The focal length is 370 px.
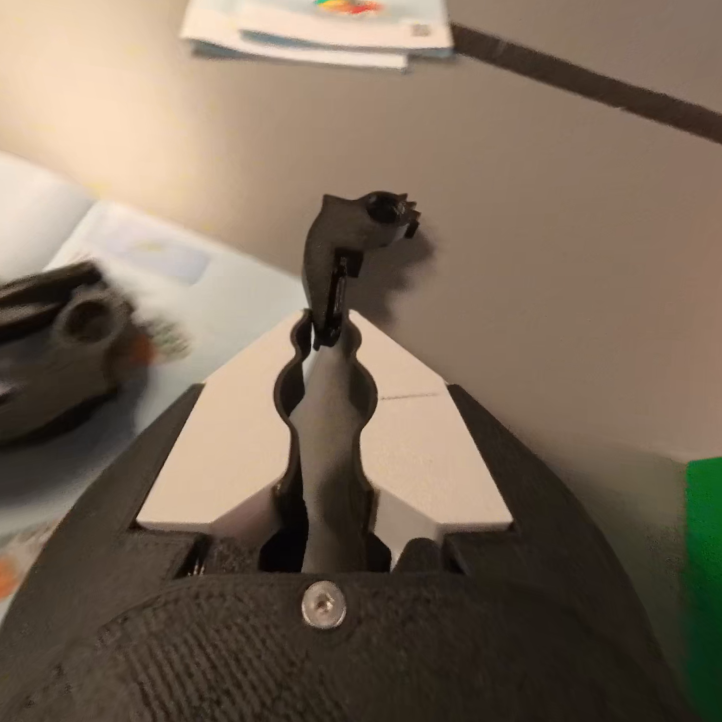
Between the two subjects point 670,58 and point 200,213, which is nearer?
point 200,213

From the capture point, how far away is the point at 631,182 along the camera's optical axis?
21.7 centimetres

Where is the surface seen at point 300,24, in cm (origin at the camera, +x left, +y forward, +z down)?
(3.7, 20.7, -19.7)

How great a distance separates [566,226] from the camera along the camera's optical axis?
7.96 inches

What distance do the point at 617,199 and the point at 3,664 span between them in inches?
10.94

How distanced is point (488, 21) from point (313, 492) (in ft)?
0.986

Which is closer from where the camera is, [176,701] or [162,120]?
[176,701]

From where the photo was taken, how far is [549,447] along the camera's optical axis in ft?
0.550

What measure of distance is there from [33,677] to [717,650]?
0.195 metres

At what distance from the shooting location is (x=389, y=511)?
7.1cm

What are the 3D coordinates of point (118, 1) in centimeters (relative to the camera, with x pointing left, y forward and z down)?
(14.5, 20.0, -21.4)

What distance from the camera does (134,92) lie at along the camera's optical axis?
185mm

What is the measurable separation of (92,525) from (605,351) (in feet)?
0.668

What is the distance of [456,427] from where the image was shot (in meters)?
0.086

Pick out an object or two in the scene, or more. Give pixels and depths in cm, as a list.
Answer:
- silver hex screw (323, 612): 5.4 cm

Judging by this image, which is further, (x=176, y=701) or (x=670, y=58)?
(x=670, y=58)

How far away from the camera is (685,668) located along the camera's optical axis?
0.496 ft

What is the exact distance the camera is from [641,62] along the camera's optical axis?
0.246m
